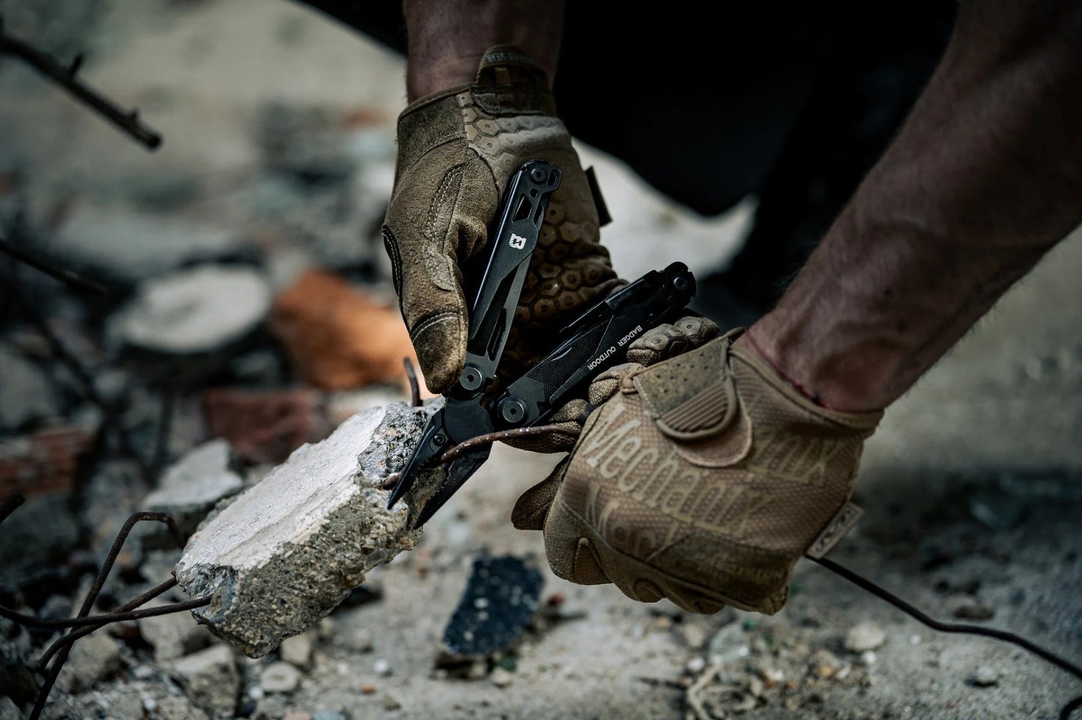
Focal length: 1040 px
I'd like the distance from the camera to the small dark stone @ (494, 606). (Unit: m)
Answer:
About 0.538 m.
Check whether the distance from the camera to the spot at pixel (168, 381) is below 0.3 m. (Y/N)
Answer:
N.
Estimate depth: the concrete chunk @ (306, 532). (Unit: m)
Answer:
About 0.404 m.
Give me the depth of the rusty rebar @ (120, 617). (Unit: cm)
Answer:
About 40.4 cm.
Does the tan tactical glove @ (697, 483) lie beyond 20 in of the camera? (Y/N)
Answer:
N.
